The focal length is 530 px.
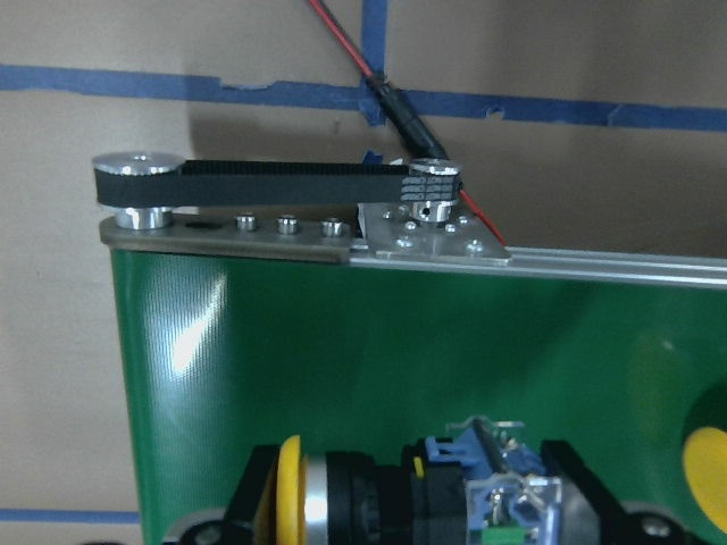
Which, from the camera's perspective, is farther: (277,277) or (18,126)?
(18,126)

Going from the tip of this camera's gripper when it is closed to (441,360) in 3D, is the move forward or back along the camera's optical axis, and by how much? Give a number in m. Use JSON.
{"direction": "forward", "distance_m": 0.024}

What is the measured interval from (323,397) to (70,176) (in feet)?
0.493

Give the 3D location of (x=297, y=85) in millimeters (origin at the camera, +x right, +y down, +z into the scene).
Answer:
(-29, -79, 220)

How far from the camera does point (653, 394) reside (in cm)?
19.2

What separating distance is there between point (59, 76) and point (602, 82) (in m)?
0.227

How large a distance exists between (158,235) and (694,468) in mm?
208

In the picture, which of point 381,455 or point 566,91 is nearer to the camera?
point 381,455

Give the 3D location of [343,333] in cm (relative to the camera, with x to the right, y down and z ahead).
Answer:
(-0.8, 2.0, 18.0)

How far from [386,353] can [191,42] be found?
0.482 feet

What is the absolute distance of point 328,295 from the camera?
0.580 ft

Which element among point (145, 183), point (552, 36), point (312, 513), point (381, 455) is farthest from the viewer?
point (552, 36)

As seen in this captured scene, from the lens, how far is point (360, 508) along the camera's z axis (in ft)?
0.419

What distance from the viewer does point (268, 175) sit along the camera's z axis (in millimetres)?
175

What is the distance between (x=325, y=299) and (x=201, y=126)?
10.3 cm

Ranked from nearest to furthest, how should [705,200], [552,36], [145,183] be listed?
[145,183]
[552,36]
[705,200]

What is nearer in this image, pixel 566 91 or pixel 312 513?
pixel 312 513

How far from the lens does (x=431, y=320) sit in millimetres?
180

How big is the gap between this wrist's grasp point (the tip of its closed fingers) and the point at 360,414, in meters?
0.034

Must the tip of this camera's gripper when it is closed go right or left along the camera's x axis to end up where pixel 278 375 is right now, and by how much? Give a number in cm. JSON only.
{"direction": "left", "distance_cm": 4.3}

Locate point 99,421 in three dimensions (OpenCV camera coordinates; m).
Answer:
(-0.143, 0.079, 0.282)

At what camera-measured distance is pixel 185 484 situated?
20.4 cm

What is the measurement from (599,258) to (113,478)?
0.279m

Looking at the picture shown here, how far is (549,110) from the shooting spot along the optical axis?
0.228 metres

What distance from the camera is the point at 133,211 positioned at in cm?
16.7

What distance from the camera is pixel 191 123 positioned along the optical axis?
0.224 metres

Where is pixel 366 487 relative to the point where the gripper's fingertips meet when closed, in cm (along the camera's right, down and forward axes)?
(-1.3, -0.5, -3.0)
